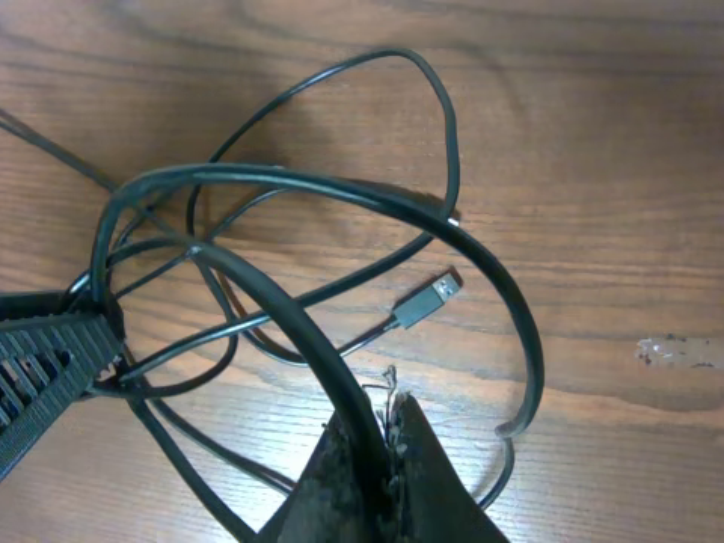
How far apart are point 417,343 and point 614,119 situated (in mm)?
165

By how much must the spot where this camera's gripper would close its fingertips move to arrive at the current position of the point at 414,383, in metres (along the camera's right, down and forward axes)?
(0.029, 0.031, 0.190)

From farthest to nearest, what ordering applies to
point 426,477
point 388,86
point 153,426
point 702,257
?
1. point 153,426
2. point 388,86
3. point 702,257
4. point 426,477

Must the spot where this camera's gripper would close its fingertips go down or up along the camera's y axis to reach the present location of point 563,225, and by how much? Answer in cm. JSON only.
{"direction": "up", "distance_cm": 6.0}

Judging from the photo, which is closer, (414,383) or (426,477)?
(426,477)

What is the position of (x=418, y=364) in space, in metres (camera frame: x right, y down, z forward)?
(0.033, 0.054, 0.285)

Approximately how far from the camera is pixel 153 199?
0.324 meters

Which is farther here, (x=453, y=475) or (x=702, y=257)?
(x=702, y=257)

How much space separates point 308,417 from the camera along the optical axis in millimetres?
299

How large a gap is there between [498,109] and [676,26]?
0.331 feet

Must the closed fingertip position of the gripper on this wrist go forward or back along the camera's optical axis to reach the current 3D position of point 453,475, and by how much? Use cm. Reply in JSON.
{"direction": "back", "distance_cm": 2.9}

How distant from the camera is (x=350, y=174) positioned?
0.296 metres

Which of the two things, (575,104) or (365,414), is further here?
(575,104)

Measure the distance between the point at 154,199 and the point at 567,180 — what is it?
25.7cm

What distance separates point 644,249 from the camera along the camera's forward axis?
10.16 inches

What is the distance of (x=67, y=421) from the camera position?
1.110 ft

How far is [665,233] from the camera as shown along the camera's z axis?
25.6cm

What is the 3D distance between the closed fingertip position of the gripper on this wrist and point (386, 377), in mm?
196

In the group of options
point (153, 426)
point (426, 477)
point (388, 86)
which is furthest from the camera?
point (153, 426)

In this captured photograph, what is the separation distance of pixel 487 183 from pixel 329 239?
3.88 inches

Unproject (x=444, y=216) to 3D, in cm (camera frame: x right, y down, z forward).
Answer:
(4.7, -3.2, 28.1)

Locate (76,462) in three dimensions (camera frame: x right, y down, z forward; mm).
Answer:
(-195, 131, 336)

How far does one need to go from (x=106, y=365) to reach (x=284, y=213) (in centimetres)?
16.0

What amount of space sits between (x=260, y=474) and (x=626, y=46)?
1.074ft

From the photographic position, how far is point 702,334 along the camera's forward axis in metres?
0.251

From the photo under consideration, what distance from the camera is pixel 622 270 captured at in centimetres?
26.1

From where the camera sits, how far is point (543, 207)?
270 mm
